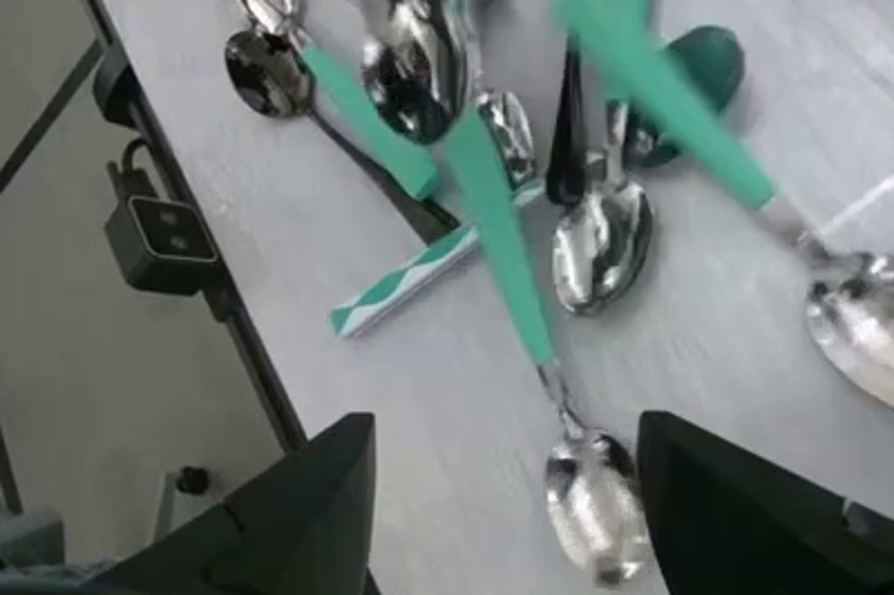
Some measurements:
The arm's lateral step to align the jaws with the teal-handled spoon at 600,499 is 5.0 cm to the right.
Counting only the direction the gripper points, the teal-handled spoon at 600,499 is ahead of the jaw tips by 12.7 cm.
